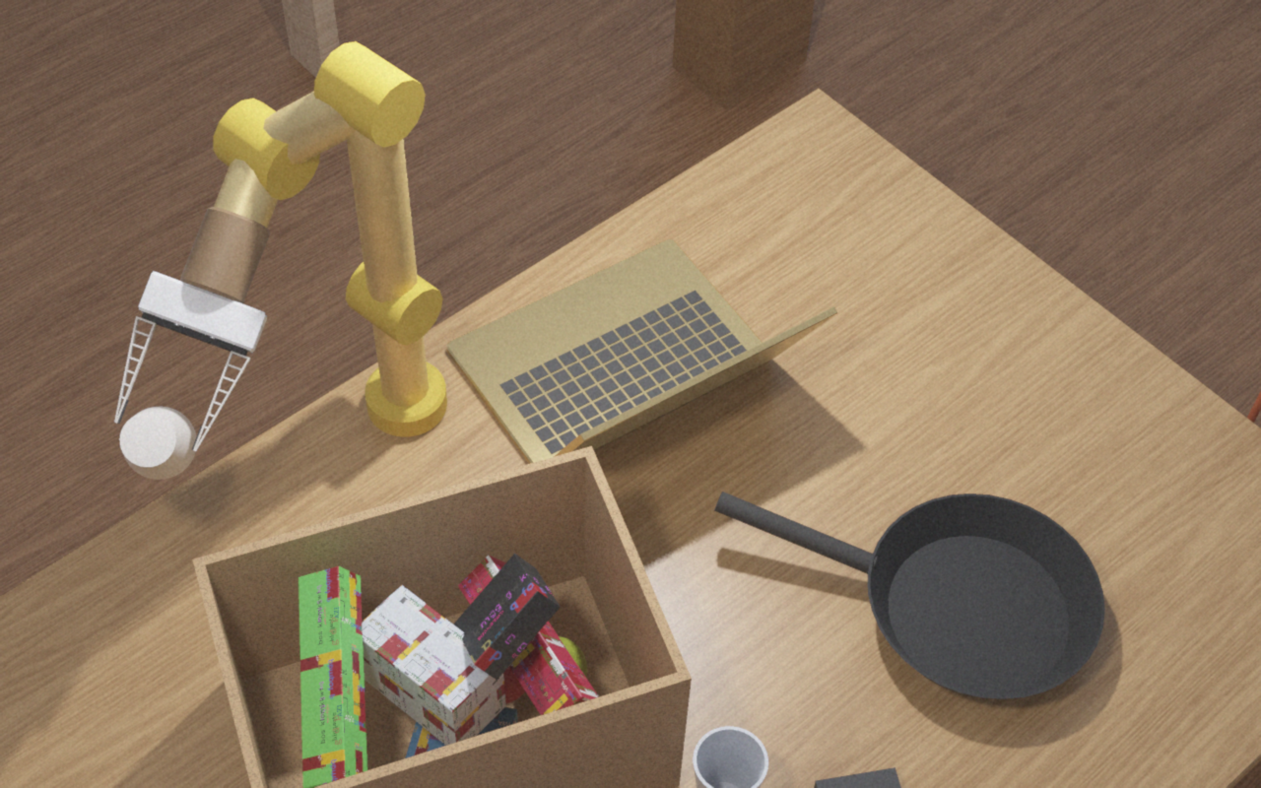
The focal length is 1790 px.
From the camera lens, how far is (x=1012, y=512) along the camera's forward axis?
74.23 inches

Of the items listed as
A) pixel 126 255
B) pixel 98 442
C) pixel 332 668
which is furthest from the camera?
pixel 126 255

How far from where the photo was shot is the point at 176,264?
10.185 feet

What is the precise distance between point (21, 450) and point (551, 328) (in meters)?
1.21

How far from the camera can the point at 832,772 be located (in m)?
1.74

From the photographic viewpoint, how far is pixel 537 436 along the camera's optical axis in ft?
6.42

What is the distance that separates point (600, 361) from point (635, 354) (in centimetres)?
4.1

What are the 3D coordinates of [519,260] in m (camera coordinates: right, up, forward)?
(-0.193, 0.233, 3.130)

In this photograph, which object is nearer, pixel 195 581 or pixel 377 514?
pixel 377 514

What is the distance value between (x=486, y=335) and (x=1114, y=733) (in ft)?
2.64

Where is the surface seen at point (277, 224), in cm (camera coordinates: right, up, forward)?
(-62.3, 30.0, 316.7)

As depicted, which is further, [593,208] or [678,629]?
[593,208]

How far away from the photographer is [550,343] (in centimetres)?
203.5

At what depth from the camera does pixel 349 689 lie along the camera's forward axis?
1577 mm

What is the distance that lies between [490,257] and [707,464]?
4.141 ft

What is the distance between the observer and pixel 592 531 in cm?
175.5

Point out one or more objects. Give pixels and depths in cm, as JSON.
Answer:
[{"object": "laptop", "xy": [612, 353], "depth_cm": 202.9}, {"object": "pan", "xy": [969, 590], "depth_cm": 186.3}]

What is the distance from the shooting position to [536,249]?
3.15m
